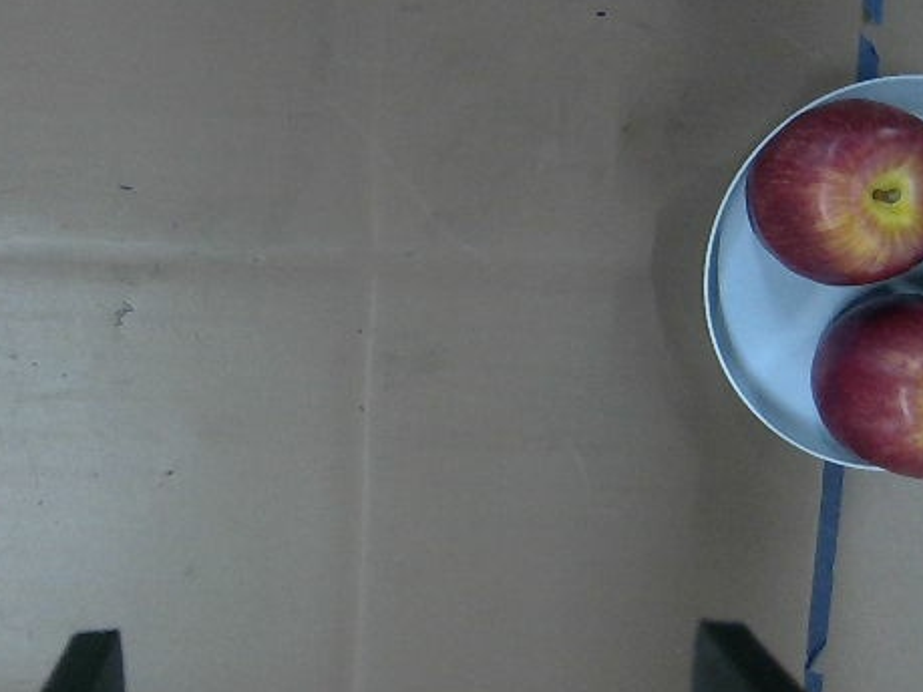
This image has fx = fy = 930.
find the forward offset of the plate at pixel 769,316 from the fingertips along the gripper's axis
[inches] 11.4 inches.
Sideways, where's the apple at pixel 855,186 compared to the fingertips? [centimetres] 19.9 centimetres right.
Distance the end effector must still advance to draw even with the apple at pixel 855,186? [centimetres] 22.5 centimetres.
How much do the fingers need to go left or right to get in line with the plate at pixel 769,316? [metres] 0.195 metres right.
